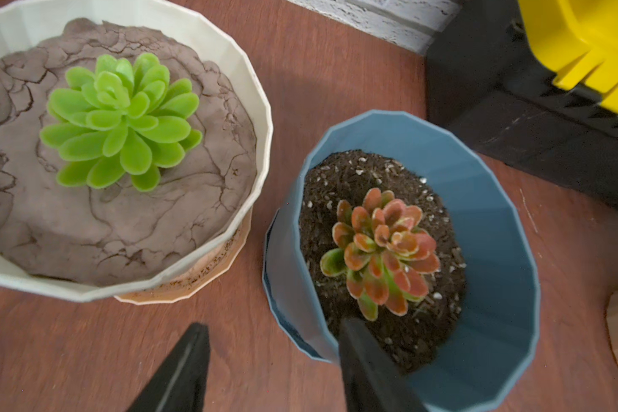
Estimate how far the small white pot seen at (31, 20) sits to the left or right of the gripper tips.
Left by 0.116 m.
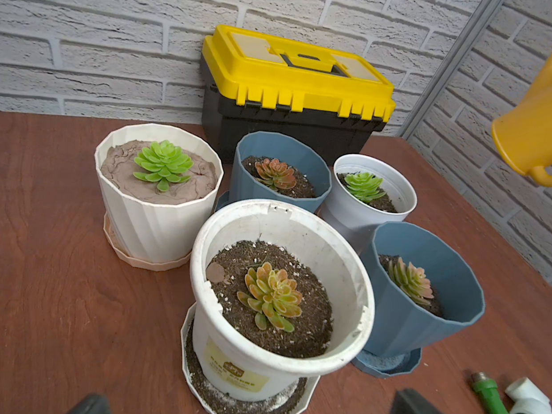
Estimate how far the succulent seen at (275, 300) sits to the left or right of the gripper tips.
Right by 0.021 m.
